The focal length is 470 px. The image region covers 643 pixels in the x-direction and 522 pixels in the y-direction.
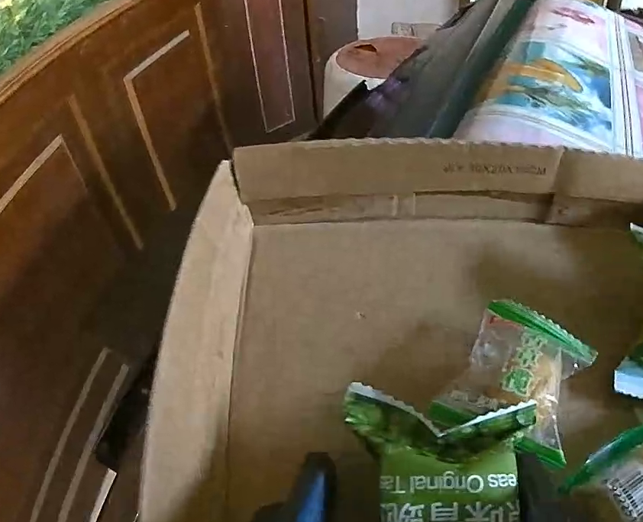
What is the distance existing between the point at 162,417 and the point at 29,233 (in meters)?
0.763

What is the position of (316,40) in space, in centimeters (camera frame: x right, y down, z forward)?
(-4.4, -66.2, 130.7)

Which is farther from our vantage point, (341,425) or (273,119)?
(273,119)

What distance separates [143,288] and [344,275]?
96.0 centimetres

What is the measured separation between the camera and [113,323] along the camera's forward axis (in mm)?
949

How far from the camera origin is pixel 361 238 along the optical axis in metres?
0.184

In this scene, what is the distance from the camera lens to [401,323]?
0.158 m

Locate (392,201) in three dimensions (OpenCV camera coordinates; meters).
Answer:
(0.027, -0.024, 0.183)

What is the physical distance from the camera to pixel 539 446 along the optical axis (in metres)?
0.106

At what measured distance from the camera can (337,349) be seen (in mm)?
155

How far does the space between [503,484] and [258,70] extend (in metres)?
1.334

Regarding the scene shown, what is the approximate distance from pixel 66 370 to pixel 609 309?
3.033 ft

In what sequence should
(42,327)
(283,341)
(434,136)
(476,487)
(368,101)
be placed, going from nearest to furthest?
(476,487) < (283,341) < (434,136) < (368,101) < (42,327)

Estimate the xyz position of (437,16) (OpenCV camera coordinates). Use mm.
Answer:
(341, -843, 1406)

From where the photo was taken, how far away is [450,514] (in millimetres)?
88

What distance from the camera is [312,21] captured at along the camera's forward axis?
1249 millimetres

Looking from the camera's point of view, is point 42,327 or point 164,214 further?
point 164,214

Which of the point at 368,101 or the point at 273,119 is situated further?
the point at 273,119

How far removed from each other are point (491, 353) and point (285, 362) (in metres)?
0.067

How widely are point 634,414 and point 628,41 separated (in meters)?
0.410

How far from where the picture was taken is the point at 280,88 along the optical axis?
1342mm

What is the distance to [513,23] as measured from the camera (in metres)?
0.368

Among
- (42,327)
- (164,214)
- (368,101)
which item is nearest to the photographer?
(368,101)
